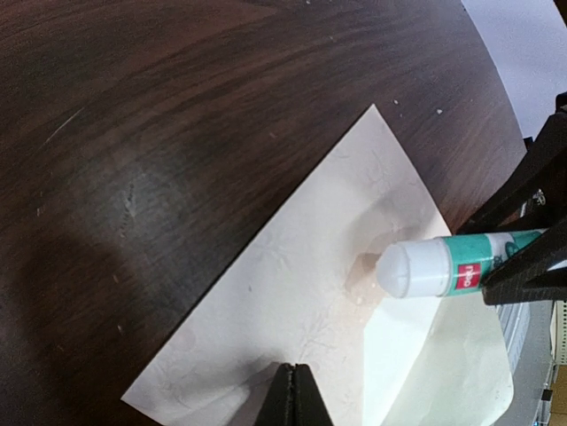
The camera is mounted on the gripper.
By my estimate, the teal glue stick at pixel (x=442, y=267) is 0.093 m from the camera.
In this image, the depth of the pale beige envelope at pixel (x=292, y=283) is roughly 0.102 m.
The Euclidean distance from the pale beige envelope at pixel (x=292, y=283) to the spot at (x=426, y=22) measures 0.276 m.
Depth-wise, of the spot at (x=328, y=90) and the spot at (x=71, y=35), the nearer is the spot at (x=71, y=35).
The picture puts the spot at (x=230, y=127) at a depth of 0.096 m.
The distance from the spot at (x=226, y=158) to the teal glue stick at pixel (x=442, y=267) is 0.082 m.
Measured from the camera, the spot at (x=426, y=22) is 0.222 m away.
